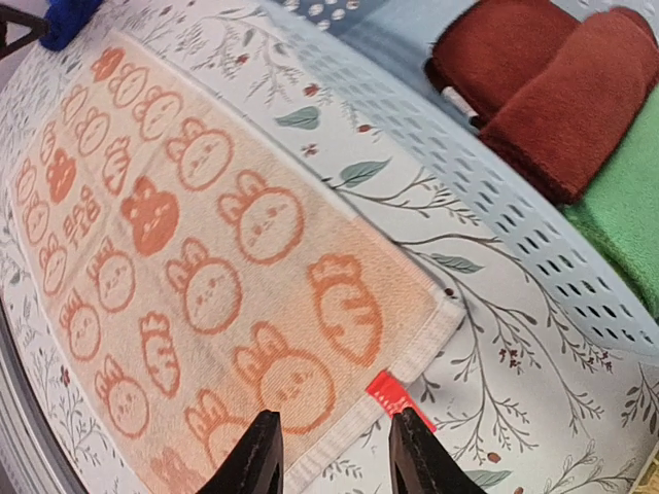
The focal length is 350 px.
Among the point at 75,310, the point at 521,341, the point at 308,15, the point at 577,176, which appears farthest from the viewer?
the point at 75,310

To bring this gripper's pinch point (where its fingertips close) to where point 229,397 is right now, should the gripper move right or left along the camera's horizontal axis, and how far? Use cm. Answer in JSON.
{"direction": "left", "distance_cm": 6.5}

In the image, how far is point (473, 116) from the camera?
0.181m

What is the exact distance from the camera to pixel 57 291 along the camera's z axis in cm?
25.5

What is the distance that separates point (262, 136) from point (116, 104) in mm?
189

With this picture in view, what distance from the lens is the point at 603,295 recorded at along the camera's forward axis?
4.21 inches

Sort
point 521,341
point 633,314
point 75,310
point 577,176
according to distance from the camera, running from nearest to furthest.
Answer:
point 633,314, point 577,176, point 521,341, point 75,310

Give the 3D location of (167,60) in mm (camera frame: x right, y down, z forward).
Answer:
(-159, -180, 284)

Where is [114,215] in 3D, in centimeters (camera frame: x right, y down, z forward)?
(-17.9, -2.4, 25.3)

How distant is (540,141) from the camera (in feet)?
0.426

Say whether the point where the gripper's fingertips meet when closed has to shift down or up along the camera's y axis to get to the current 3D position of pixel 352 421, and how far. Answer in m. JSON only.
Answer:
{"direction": "down", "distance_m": 0.046}

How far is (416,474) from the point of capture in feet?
0.218

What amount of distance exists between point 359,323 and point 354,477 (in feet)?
0.300

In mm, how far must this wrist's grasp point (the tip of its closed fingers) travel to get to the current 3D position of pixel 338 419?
98

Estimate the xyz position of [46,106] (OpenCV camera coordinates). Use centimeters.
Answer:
(-38.6, -18.8, 34.2)

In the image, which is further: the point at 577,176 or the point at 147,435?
the point at 147,435

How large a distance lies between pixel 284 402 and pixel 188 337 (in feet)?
0.253

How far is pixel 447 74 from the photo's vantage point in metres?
0.189

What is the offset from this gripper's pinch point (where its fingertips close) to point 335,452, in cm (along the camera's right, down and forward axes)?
(0.1, 6.6, 8.3)

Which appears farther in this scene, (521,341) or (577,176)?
(521,341)

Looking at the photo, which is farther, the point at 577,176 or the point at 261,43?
the point at 261,43

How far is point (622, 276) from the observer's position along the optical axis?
0.108m

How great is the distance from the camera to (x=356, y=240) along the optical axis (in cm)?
20.1

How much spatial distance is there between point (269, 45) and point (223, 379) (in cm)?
25.3

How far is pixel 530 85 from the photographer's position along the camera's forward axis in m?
0.145

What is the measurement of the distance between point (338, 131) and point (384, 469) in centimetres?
20.8

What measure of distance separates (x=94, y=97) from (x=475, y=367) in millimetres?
434
